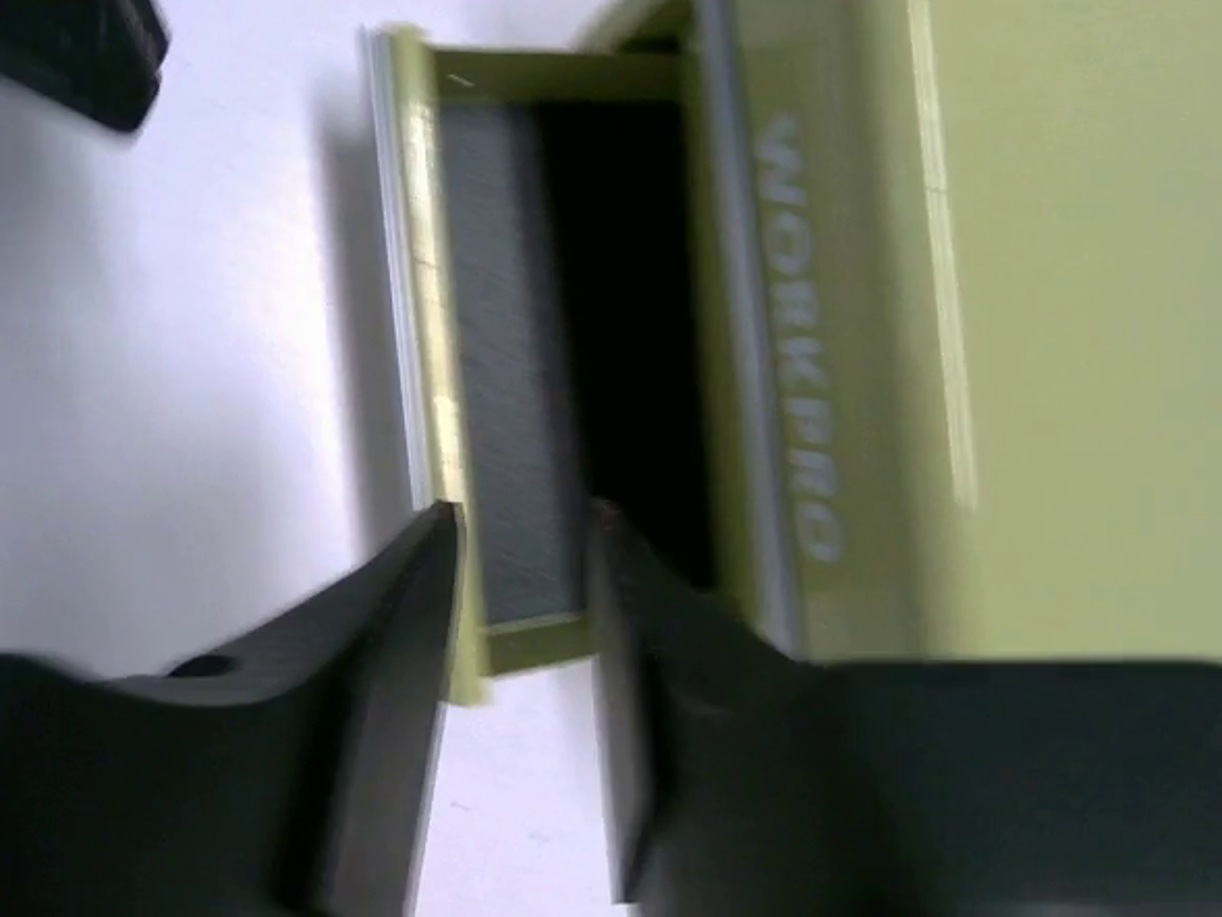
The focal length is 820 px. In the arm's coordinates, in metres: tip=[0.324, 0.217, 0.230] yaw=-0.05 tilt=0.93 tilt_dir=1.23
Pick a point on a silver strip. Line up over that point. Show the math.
Silver strip: at (727, 106)
Going straight down, the gripper lands at: (360, 463)
Gap right in the image ≈ 0.091 m
Gap up in the image ≈ 0.117 m
Image right, in the arm's axes = (cos(yaw), sin(yaw)) = (cos(-0.05), sin(-0.05)) = (0.999, -0.050)
Image up, in the arm's axes = (-sin(yaw), cos(yaw)) = (0.050, 0.999)
Move = gap right × image right + gap up × image up = 0.091 × (0.999, -0.050) + 0.117 × (0.050, 0.999) = (0.097, 0.112) m
New position = tip + move = (0.324, 0.217) + (0.097, 0.112) = (0.421, 0.329) m
Distance to move = √(0.097² + 0.112²) = 0.148 m
Lined up to begin with (within 0.02 m)? 0.148 ≥ 0.02, so no
